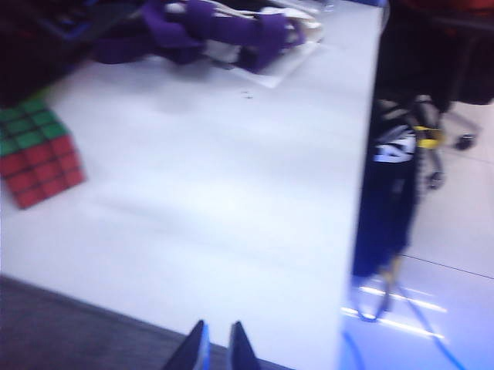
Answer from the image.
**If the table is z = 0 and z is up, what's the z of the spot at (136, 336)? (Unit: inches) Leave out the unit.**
0.6

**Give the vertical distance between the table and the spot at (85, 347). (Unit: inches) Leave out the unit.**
0.8

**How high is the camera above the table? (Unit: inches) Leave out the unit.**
9.9

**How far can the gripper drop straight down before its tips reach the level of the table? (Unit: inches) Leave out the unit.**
6.1

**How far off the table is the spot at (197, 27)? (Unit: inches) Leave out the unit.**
2.1

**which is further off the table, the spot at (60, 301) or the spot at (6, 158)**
spot at (6, 158)

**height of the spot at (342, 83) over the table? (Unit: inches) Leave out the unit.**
0.0

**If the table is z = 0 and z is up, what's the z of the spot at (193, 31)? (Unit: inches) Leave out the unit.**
2.0

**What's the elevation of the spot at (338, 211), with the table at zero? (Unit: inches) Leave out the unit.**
0.0

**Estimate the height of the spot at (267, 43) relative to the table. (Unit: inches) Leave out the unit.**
1.8

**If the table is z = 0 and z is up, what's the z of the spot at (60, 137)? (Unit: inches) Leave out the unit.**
2.0

